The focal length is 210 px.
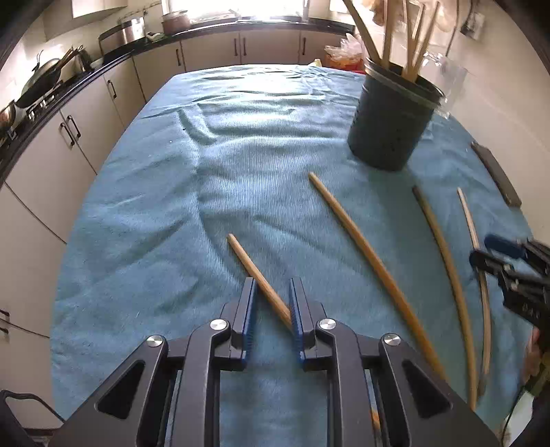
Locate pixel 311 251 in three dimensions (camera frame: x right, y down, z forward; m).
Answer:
(0.026, 0.015, 0.144)

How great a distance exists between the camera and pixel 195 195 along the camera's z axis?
0.17m

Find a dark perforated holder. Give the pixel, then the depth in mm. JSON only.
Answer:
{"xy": [388, 113], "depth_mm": 144}

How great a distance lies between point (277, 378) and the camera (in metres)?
0.10

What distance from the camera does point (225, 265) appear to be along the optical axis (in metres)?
0.14

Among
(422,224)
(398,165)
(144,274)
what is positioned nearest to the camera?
(144,274)

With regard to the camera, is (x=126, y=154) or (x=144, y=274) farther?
(x=126, y=154)

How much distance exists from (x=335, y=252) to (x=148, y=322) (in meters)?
0.14

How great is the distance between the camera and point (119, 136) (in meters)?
0.90

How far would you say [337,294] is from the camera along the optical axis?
12.9 cm

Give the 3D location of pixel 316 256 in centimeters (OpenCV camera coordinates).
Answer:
(2.9, 1.9, 14.2)

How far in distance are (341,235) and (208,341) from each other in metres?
0.12

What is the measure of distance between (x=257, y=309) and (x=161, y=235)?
9.1 centimetres

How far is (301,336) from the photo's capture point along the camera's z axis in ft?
0.23

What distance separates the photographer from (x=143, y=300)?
11.8cm

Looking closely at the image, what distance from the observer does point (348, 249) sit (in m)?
0.15

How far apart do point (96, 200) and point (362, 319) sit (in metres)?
0.26

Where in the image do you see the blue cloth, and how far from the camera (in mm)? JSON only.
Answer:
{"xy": [172, 213], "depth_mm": 156}

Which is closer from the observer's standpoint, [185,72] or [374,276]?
[374,276]
